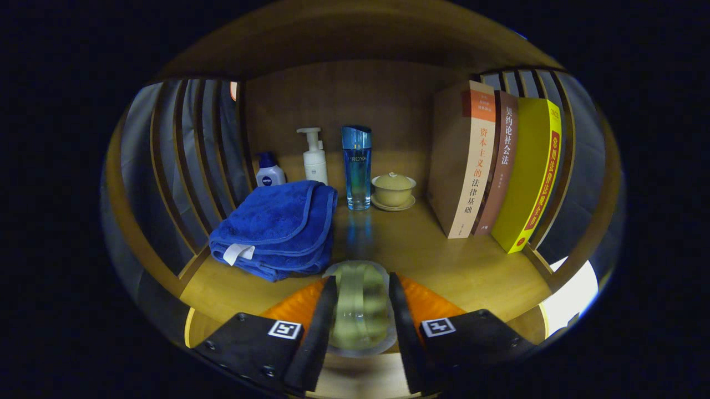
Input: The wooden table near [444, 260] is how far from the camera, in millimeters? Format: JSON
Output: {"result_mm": 223}
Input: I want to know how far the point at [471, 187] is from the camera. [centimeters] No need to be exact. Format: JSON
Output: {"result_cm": 22}
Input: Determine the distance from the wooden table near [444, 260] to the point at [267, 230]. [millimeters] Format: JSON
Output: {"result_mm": 238}
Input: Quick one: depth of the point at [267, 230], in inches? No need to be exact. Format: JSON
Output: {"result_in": 8}
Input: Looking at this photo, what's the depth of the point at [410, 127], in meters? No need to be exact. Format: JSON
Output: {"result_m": 0.33}
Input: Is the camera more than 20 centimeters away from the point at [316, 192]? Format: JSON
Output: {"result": true}
